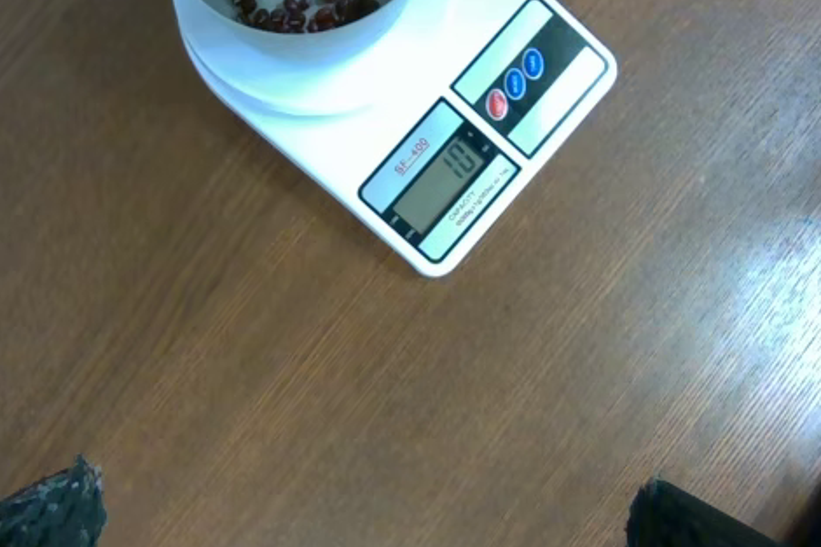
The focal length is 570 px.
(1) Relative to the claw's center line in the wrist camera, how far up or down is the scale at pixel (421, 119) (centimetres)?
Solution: Up 3.1 cm.
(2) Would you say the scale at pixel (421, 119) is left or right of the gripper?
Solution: Right.
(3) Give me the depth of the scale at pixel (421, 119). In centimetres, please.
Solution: Roughly 28.9 cm.
